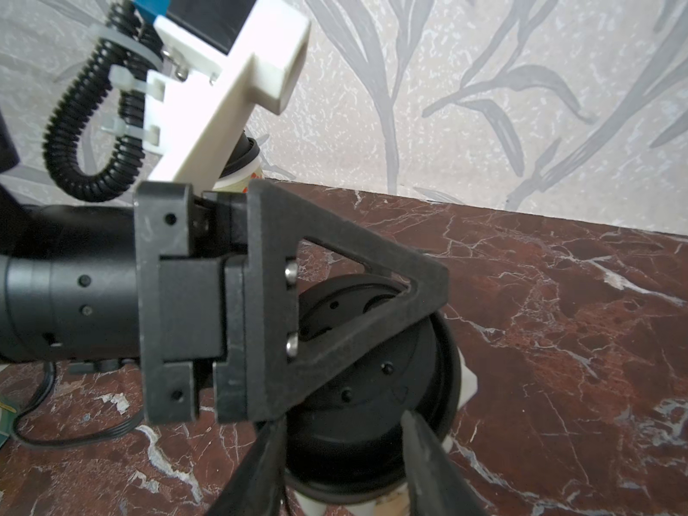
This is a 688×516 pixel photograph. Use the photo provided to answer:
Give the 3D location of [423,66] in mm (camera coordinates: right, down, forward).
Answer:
(115, -259, 423)

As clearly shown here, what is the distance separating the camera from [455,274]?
38.0 cm

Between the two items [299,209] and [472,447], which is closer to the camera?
[299,209]

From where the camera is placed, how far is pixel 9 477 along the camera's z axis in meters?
0.293

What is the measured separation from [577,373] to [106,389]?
0.514m

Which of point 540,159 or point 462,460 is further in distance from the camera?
point 540,159

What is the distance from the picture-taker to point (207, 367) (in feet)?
0.278

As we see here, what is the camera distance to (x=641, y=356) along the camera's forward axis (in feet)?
0.882

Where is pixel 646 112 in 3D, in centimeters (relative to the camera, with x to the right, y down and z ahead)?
(34.9, -15.7, 33.8)

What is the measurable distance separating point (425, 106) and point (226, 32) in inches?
16.39

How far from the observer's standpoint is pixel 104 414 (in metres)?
0.326

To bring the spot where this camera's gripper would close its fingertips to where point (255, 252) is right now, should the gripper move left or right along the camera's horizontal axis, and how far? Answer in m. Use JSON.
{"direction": "left", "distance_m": 0.025}

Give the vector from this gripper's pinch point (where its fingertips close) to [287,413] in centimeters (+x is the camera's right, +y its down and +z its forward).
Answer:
(-2.0, 0.1, 0.8)

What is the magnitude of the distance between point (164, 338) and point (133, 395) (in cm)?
35.1

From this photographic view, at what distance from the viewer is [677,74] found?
0.311 m

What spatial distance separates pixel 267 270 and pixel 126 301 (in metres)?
0.051

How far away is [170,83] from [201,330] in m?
0.085

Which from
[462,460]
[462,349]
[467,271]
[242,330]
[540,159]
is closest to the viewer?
[242,330]

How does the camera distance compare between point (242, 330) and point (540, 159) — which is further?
point (540, 159)

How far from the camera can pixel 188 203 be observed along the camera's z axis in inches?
3.03

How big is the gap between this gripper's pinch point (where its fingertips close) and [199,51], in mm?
127

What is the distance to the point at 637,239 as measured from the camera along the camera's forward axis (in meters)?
0.366

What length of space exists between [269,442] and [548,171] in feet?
1.614

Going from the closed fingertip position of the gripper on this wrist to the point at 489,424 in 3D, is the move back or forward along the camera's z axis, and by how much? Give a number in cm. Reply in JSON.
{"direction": "forward", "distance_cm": 15.6}

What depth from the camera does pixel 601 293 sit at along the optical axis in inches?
12.71

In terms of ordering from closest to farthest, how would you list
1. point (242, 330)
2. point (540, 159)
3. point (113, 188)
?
point (242, 330) → point (113, 188) → point (540, 159)

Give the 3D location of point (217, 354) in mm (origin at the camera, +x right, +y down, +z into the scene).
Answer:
(-35, 25, 79)
